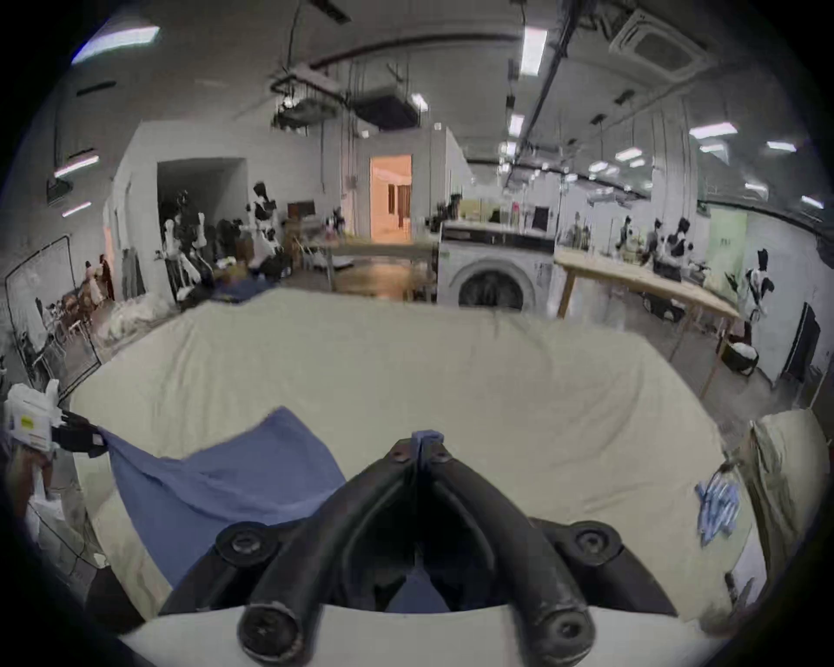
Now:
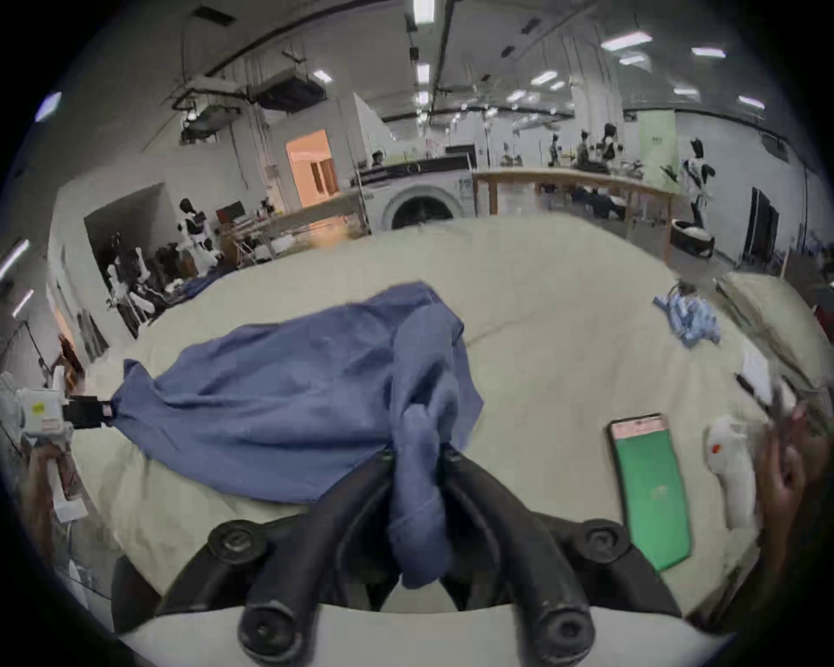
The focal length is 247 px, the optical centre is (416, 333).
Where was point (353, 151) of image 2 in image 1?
[433, 185]
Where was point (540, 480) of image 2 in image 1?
out of view
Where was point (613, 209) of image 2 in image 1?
[670, 309]
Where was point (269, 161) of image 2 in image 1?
[350, 171]
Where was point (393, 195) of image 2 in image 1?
[470, 260]
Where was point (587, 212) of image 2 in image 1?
[644, 307]
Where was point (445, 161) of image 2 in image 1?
[530, 240]
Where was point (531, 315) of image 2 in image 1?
[590, 501]
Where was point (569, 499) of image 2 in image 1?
out of view
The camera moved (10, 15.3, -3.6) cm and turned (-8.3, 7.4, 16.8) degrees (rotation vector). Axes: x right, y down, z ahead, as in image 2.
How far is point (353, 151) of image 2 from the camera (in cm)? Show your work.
Match in image 1: (433, 185)
Lens distortion: too large to triangulate
Depth ≈ 469.4 cm
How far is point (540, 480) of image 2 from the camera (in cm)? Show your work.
Match in image 1: out of view, so can't triangulate
Depth ≈ 16.9 cm
